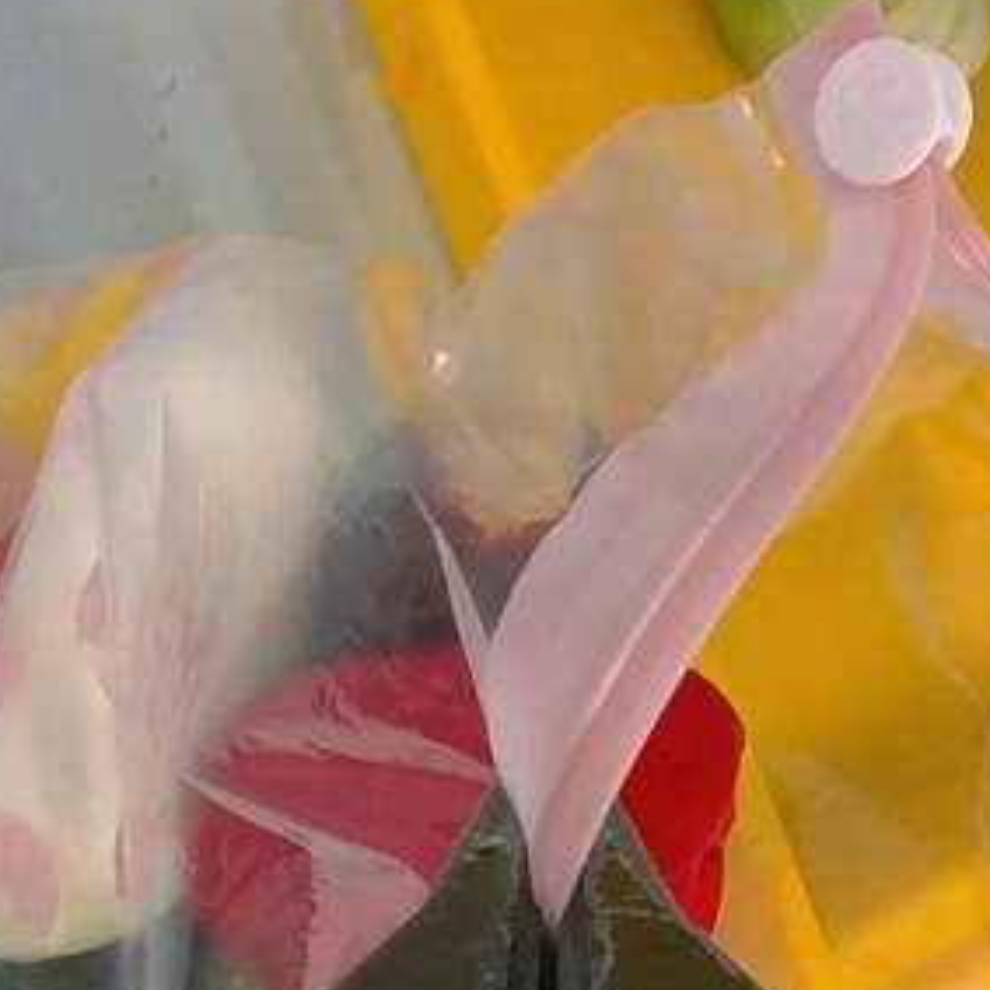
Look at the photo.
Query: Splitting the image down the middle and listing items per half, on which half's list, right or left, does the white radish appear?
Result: left
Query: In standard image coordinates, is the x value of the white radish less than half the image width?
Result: yes
